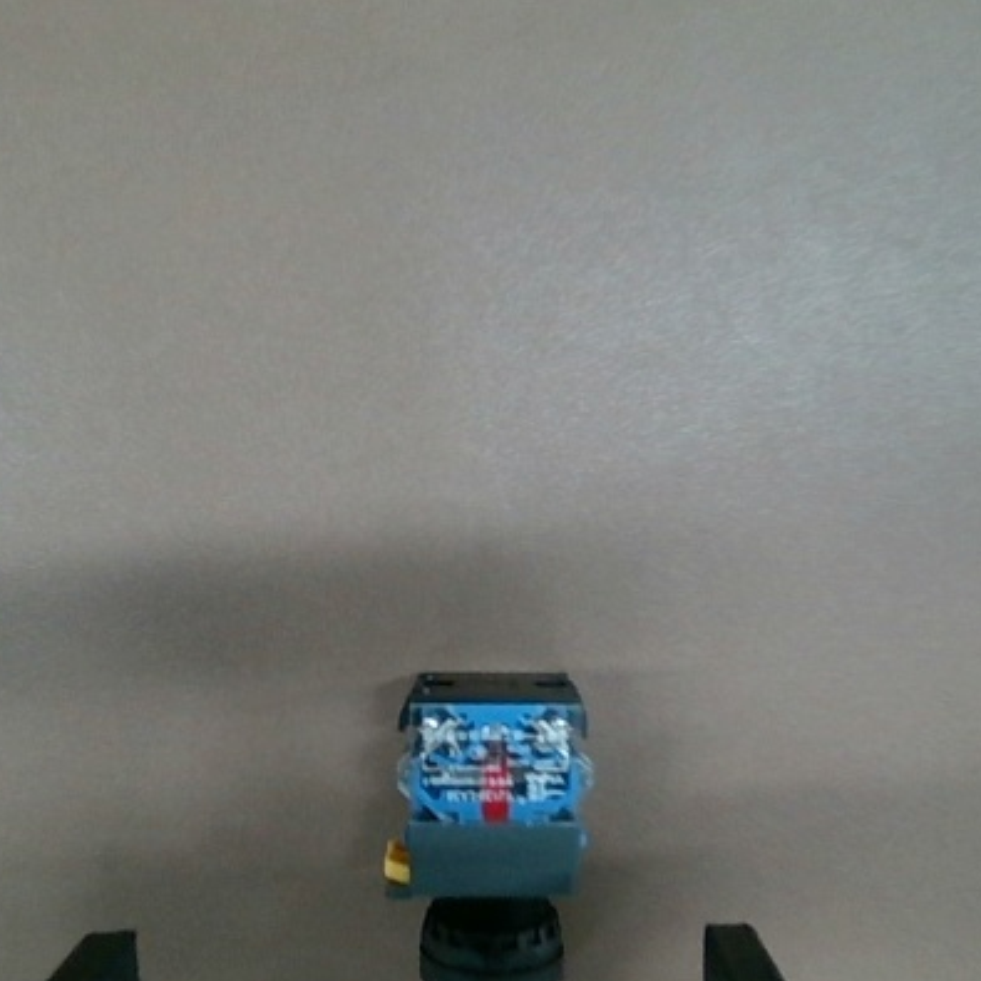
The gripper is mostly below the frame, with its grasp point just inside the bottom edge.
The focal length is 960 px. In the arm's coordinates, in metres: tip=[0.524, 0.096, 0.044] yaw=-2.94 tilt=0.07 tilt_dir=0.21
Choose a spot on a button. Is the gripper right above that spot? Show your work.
Button: at (485, 818)
Going straight down, the gripper lands at: (432, 900)
Gap right in the image ≈ 0.010 m
Gap up in the image ≈ 0.015 m
Image right, in the arm's axes = (cos(yaw), sin(yaw)) = (cos(-2.94), sin(-2.94)) = (-0.980, -0.200)
Image up, in the arm's axes = (-sin(yaw), cos(yaw)) = (0.200, -0.980)
Move = gap right × image right + gap up × image up = 0.010 × (-0.980, -0.200) + 0.015 × (0.200, -0.980) = (-0.007, -0.017) m
Goal = tip + move = (0.524, 0.096) + (-0.007, -0.017) = (0.517, 0.079) m
Distance to move = √((-0.007)² + (-0.017)²) = 0.018 m
Lined up (within 0.02 m)? 0.018 < 0.02, so yes
